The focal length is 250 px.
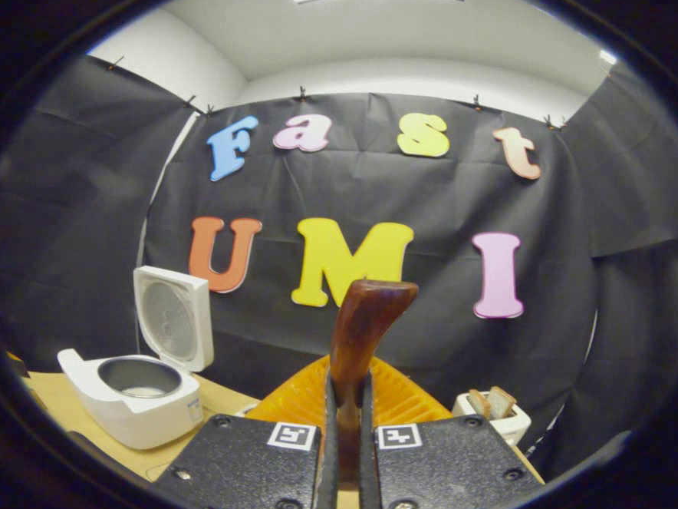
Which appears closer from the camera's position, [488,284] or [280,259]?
[488,284]

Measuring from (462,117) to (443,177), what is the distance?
0.432 m

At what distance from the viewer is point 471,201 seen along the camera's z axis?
73.1 cm

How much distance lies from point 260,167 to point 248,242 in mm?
323

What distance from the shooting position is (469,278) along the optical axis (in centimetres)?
67.7

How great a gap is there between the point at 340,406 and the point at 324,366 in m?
0.031

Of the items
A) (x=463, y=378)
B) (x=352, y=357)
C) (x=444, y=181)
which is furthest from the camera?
(x=444, y=181)

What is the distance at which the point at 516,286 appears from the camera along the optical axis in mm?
634

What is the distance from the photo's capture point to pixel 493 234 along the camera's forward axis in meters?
0.692

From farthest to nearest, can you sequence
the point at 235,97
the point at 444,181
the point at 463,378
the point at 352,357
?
the point at 235,97
the point at 444,181
the point at 463,378
the point at 352,357

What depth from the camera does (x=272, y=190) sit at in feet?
2.734

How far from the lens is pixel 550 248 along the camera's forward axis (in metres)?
0.632

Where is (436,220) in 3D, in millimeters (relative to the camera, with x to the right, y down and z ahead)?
(312, -124, 740)

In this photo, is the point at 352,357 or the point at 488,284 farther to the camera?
the point at 488,284

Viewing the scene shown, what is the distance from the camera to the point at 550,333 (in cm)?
56.1

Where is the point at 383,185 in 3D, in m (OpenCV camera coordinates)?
(0.151, -0.267, 0.801)

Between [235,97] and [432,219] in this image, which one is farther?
[235,97]

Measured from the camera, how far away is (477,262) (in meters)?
0.683

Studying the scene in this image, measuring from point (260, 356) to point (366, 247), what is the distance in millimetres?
556

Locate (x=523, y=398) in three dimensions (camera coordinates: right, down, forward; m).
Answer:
(0.635, 0.559, 0.525)

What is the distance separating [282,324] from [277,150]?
723mm

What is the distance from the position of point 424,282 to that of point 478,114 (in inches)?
36.97

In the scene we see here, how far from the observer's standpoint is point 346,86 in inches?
40.60
